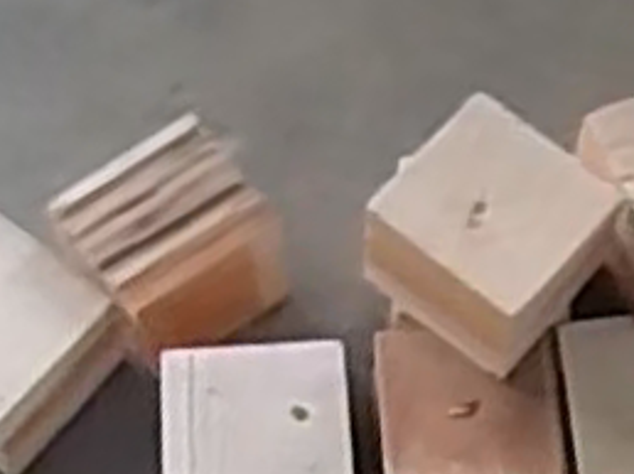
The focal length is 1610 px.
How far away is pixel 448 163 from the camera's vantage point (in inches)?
30.97

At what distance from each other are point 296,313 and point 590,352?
18.9 centimetres

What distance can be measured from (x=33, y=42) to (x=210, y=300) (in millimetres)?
257

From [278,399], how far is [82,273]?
130 mm

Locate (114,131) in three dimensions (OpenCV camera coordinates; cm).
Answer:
(-12.3, -6.4, 100.9)

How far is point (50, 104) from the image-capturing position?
102.1 centimetres

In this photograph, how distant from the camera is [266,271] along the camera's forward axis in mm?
892

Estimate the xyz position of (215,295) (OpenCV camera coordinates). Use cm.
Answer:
(-5.4, 3.2, 87.3)

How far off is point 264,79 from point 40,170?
14.7 cm

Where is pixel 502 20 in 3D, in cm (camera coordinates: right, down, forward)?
(11.8, -13.7, 103.4)

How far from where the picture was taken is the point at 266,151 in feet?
3.260

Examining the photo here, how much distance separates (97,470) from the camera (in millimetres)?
875

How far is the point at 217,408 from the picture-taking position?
80.4 cm

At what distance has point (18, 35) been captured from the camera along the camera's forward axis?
1.044 meters

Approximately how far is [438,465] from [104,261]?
0.676 feet

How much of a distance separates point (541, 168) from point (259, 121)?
0.878ft

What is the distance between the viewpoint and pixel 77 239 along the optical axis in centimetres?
86.0

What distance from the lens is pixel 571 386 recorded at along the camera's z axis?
0.813m
